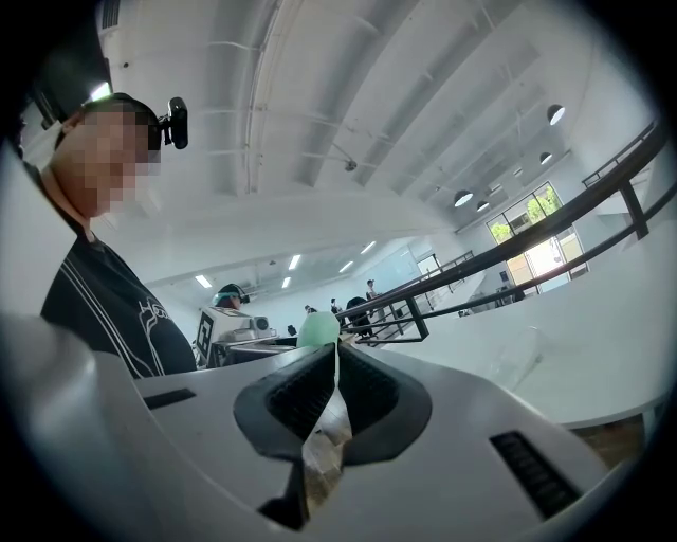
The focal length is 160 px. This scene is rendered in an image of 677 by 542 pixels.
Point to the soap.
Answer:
[316, 330]

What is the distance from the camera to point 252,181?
2442 millimetres

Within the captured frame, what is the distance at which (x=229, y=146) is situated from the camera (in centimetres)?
180.1

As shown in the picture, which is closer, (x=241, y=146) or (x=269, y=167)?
(x=241, y=146)

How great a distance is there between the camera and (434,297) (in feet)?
15.965

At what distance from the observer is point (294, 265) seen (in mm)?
5379

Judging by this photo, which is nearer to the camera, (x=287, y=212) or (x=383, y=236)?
(x=287, y=212)

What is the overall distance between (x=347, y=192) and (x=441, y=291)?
4487mm

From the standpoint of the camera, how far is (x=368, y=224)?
416.8 cm

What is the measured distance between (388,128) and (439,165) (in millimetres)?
2299

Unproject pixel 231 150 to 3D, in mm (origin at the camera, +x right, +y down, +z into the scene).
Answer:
(-1604, -1794, 1801)

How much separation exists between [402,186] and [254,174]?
4.414 m

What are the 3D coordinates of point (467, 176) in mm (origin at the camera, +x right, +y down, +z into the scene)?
(4824, -3507, 4486)

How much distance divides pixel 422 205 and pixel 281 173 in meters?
5.125

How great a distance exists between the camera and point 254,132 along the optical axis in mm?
1665

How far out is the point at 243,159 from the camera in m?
1.987

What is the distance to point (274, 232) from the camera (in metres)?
2.992

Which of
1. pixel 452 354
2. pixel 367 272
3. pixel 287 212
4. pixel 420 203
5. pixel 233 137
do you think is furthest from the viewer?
pixel 367 272
